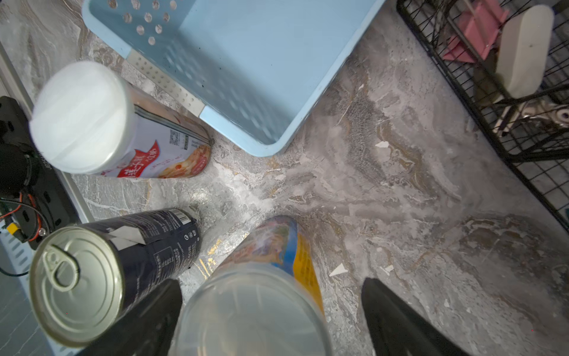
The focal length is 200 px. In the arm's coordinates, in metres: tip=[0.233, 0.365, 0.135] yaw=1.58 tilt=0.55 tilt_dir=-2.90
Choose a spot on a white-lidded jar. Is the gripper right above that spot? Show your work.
White-lidded jar: pixel (101, 129)
Spot straight below the gripper: (290, 233)
Offset right in the image ~ -0.108 m
Offset up in the image ~ 0.078 m
Image right, in the arm's axes = (cos(yaw), sin(yaw)) = (cos(1.58), sin(1.58)) = (-0.009, 1.000)
Image up, in the arm's axes = (-sin(yaw), cos(yaw)) = (-1.000, -0.009)
Move = offset right * image right + offset up * image up = -0.108 * (-0.009, 1.000) + 0.078 * (-1.000, -0.009) = (-0.077, -0.109) m
New position = tip + move = (0.233, 0.365) + (-0.077, -0.109) = (0.156, 0.256) m
Length of the move = sqrt((-0.077)**2 + (-0.109)**2) = 0.133 m
Lined up (within 0.02 m)? 0.133 >= 0.02, so no
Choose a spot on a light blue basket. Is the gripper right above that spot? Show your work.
Light blue basket: pixel (247, 60)
Spot straight below the gripper: (290, 233)
Offset right in the image ~ -0.050 m
Offset up in the image ~ 0.186 m
Image right, in the arm's axes = (cos(yaw), sin(yaw)) = (cos(1.58), sin(1.58)) = (-0.009, 1.000)
Image up, in the arm's axes = (-sin(yaw), cos(yaw)) = (-1.000, -0.009)
Move = offset right * image right + offset up * image up = -0.050 * (-0.009, 1.000) + 0.186 * (-1.000, -0.009) = (-0.186, -0.052) m
New position = tip + move = (0.233, 0.365) + (-0.186, -0.052) = (0.047, 0.313) m
Length of the move = sqrt((-0.186)**2 + (-0.052)**2) = 0.193 m
Lined up (within 0.02 m)? 0.193 >= 0.02, so no
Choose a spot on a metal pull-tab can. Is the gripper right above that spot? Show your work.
Metal pull-tab can: pixel (99, 263)
Spot straight below the gripper: (290, 233)
Offset right in the image ~ -0.121 m
Offset up in the image ~ -0.003 m
Image right, in the arm's axes = (cos(yaw), sin(yaw)) = (cos(1.58), sin(1.58)) = (-0.009, 1.000)
Image up, in the arm's axes = (-sin(yaw), cos(yaw)) = (-1.000, -0.009)
Move = offset right * image right + offset up * image up = -0.121 * (-0.009, 1.000) + (-0.003) * (-1.000, -0.009) = (0.004, -0.121) m
New position = tip + move = (0.233, 0.365) + (0.004, -0.121) = (0.237, 0.244) m
Length of the move = sqrt(0.004**2 + (-0.121)**2) = 0.121 m
Lined up (within 0.02 m)? 0.121 >= 0.02, so no
